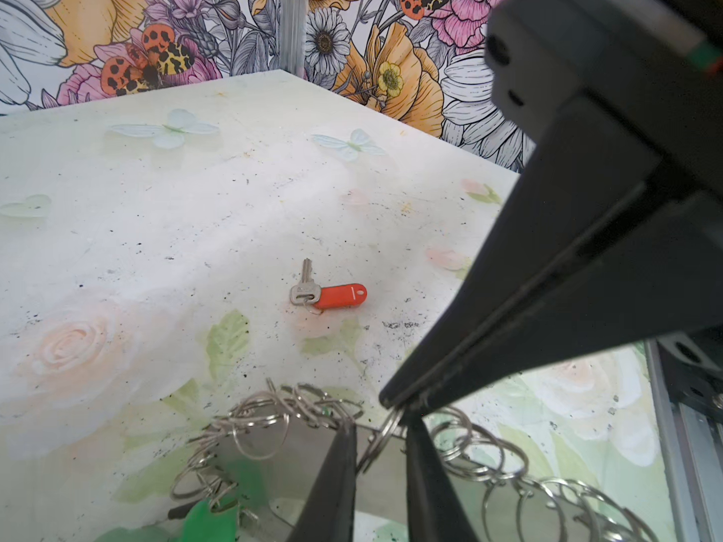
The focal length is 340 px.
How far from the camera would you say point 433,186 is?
0.473 m

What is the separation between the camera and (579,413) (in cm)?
26.1

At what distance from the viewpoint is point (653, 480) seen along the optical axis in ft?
0.768

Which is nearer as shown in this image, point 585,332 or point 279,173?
point 585,332

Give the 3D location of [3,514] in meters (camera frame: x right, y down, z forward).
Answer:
(-0.164, 0.104, 0.173)

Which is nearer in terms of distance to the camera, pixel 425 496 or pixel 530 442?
pixel 425 496

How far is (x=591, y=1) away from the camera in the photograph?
0.059 meters

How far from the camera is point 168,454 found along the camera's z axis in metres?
0.199

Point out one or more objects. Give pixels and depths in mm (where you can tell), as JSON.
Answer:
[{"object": "red key", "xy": [330, 295], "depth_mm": 291}, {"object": "green key", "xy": [205, 525]}]

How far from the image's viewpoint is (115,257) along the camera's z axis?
28.7 cm

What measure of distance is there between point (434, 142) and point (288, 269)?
0.398 meters

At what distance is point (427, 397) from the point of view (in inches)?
3.25

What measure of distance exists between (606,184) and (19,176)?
0.463m

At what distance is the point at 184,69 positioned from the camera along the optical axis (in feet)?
1.908

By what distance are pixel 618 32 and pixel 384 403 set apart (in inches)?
3.51

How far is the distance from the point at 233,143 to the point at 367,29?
40.2cm

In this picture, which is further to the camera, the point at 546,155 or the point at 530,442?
the point at 530,442

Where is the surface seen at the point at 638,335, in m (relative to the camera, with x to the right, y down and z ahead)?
(0.050, 0.011, 0.059)
